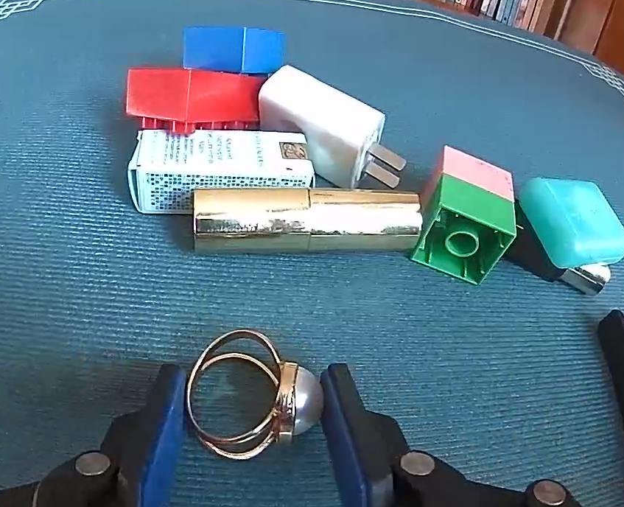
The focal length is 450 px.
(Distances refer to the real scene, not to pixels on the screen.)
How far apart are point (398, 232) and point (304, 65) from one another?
156 millimetres

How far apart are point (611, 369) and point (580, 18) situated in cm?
134.3

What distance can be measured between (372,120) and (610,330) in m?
0.135

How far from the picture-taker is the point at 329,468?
11.6 cm

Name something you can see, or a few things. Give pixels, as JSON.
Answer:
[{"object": "gold pearl ring", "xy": [253, 405]}]

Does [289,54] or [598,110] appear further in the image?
[598,110]

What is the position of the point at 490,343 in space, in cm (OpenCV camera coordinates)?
(6.6, 3.2, 15.6)

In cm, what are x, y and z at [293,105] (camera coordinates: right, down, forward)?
(-0.6, -5.7, 16.7)

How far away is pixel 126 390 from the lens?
0.118m

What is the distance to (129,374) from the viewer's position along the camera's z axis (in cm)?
12.2

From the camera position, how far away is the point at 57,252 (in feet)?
0.471

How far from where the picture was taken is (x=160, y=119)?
15.7cm

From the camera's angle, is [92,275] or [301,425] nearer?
[301,425]

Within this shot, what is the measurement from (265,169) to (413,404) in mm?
93

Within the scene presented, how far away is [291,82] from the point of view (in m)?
0.170

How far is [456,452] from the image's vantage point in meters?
0.126

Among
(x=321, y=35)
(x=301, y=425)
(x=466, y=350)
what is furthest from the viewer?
(x=321, y=35)

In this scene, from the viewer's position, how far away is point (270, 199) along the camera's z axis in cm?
14.8
